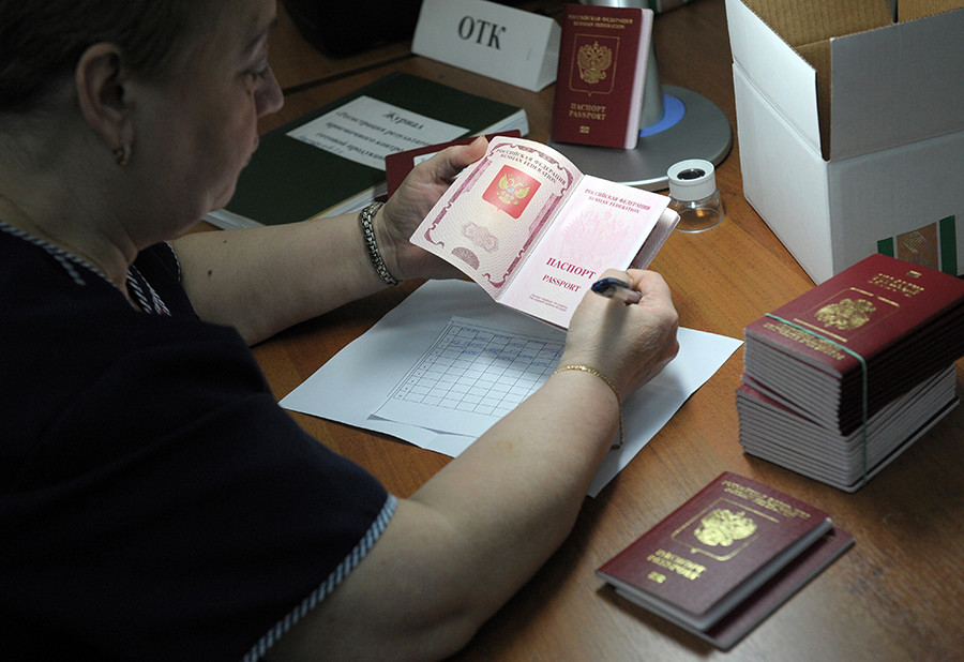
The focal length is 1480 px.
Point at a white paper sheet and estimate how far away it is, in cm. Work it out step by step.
Position in the image: (470, 303)
Endpoints: (294, 390), (705, 380)
Apparent span = √((705 - 294)² + (390 - 380)²) = 411 px
Physical span ≈ 26.9 cm
Distance from the camera = focal length · physical span / apparent span = 1480 · 26.9 / 411 = 96.9 cm
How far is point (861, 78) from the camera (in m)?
0.86
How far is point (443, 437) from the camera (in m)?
0.90
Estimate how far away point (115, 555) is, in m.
0.72
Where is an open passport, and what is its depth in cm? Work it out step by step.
Position in the image: (542, 227)
Endpoints: (424, 221), (668, 234)
Apparent span = √((668 - 424)² + (234 - 221)²) = 244 px
Physical span ≈ 16.2 cm
Distance from the camera = focal length · physical span / apparent span = 1480 · 16.2 / 244 = 98.3 cm
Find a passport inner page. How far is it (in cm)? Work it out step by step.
Position in the image: (584, 247)
Endpoints: (520, 310), (639, 190)
Apparent span = √((639 - 520)² + (310 - 190)²) = 169 px
Physical span ≈ 11.1 cm
Distance from the camera = focal length · physical span / apparent span = 1480 · 11.1 / 169 = 97.2 cm
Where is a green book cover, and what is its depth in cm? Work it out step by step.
Position in the image: (334, 175)
Endpoints: (206, 216), (517, 107)
Apparent span = √((517 - 206)² + (216 - 107)²) = 330 px
Physical span ≈ 26.9 cm
Distance from the camera = focal length · physical span / apparent span = 1480 · 26.9 / 330 = 120.6 cm
